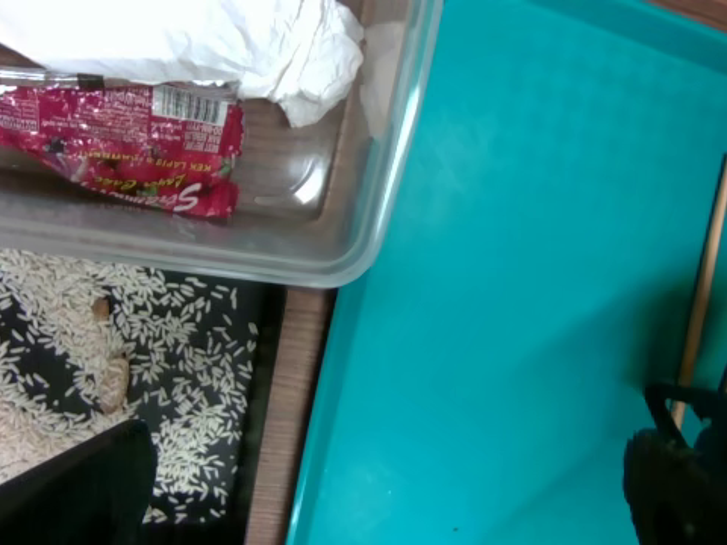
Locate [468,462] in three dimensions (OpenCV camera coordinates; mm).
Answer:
(67, 121, 309)

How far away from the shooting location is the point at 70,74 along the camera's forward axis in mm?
216

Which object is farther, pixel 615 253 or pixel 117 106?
pixel 615 253

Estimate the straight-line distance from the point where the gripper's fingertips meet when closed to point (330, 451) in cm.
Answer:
21.1

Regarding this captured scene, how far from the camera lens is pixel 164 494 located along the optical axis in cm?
28.1

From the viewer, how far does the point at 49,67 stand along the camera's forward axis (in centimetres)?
21.6

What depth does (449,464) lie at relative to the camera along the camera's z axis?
1.006 feet

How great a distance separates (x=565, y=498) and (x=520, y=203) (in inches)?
8.10

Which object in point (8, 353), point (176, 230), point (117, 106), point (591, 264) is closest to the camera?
point (176, 230)

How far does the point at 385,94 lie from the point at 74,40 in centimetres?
13.7

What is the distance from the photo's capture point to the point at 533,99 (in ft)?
0.89

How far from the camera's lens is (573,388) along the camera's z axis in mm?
311

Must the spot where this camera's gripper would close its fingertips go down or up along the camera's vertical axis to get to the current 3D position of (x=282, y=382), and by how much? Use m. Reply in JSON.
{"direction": "down", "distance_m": 0.027}

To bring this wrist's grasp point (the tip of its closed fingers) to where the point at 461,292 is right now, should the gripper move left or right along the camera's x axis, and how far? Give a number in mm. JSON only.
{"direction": "right", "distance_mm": 53}

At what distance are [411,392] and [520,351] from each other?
0.07 m

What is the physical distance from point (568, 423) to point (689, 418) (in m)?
0.09

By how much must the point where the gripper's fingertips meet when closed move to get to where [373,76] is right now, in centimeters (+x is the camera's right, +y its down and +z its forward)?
(0.0, -12.2, 12.5)

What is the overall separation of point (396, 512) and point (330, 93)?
24.9cm

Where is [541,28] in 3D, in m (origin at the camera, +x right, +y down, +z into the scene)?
(0.098, -0.135, 0.266)

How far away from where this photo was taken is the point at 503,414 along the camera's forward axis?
12.05 inches

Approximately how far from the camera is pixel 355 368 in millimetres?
285

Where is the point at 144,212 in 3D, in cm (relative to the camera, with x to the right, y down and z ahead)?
(-9.5, -2.6, 22.1)

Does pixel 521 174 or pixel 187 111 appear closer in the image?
pixel 187 111

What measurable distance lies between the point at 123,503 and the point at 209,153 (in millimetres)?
183

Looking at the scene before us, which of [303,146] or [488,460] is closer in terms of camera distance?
[303,146]

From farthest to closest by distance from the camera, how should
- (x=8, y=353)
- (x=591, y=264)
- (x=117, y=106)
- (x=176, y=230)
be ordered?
(x=591, y=264) > (x=8, y=353) > (x=117, y=106) > (x=176, y=230)

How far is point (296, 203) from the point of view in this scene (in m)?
0.27
